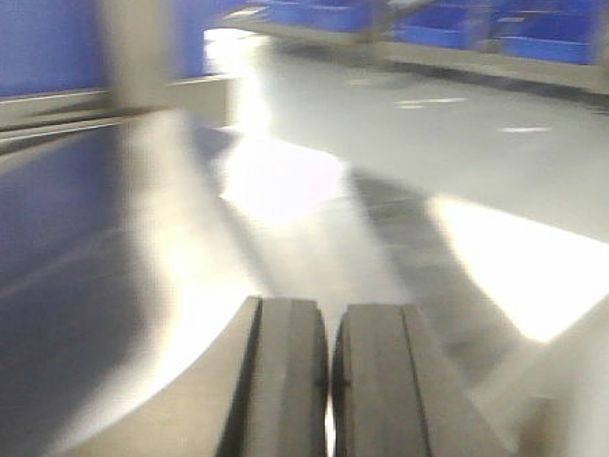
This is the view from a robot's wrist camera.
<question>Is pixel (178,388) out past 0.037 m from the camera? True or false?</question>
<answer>true</answer>
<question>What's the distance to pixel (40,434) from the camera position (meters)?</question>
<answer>0.311 m</answer>
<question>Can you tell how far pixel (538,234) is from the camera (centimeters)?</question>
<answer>47.7 cm</answer>
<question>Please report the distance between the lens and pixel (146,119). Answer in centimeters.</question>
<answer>78.0 cm</answer>
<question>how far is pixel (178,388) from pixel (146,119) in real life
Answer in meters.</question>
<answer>0.725 m</answer>
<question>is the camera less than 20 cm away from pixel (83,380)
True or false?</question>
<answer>false</answer>
